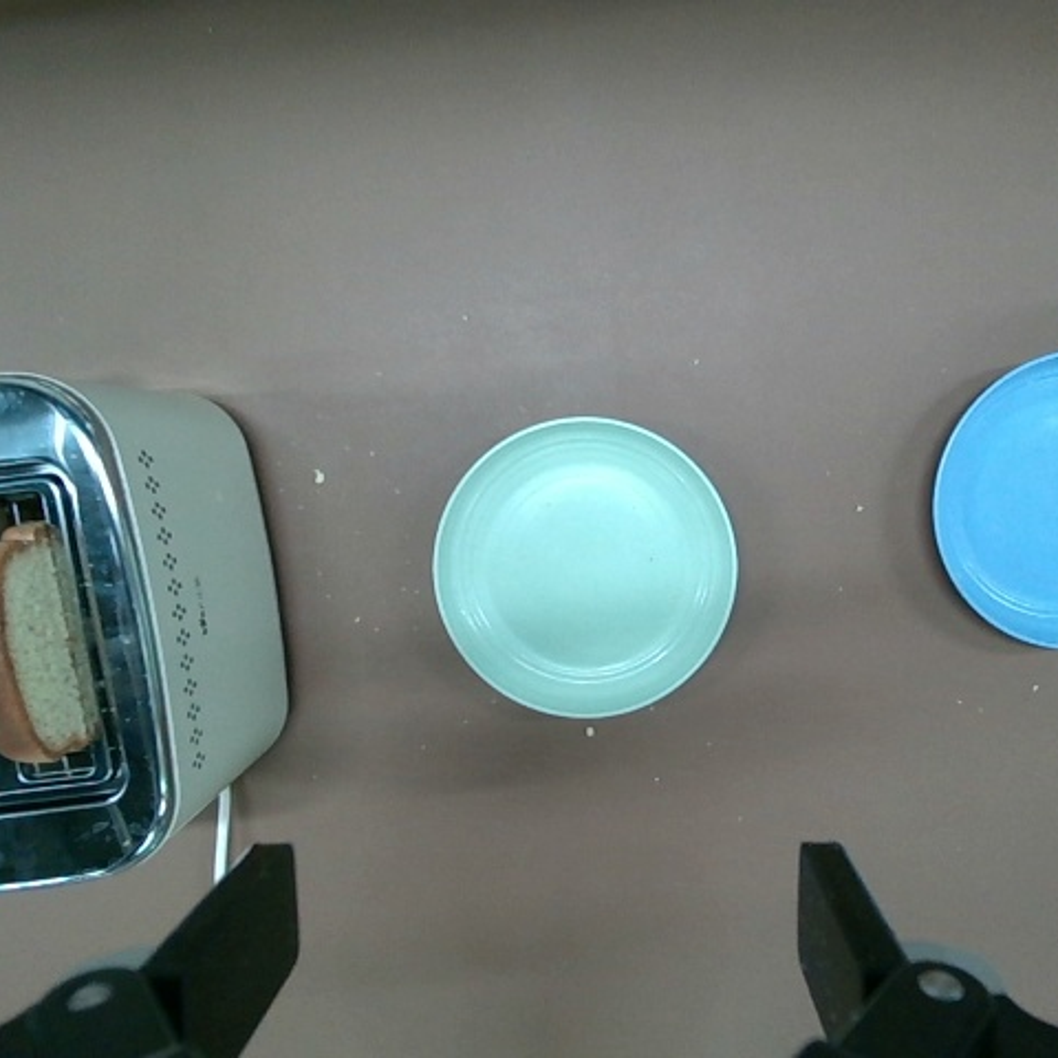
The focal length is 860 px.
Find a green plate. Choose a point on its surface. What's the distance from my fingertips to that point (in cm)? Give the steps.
Where the fingertips would meet: at (550, 861), depth ~ 16.4 cm
Green plate: at (585, 571), depth ~ 57.8 cm
Ahead = object depth - fingertip depth = 57.8 - 16.4 = 41.4 cm
Right of the fingertips ~ -0.3 cm
Down from the fingertips ~ -4.0 cm
Total distance = sqrt(ahead**2 + right**2 + down**2) = sqrt(41.4**2 + (-0.3)**2 + (-4.0)**2) = 41.6 cm
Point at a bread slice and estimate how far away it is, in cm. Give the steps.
Pixel: (20, 627)
Opposite edges: (3, 534), (45, 762)
Size in the image = sqrt((45 - 3)**2 + (762 - 534)**2) = 232 px
Physical size ~ 10.4 cm
Distance from the camera = focal length * physical size / size in the image = 860 * 10.4 / 232 = 38.6 cm
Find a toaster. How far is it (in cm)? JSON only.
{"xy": [139, 474], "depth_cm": 42.2}
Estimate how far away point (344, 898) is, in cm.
60.9
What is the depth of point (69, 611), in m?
0.397
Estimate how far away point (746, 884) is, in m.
0.611
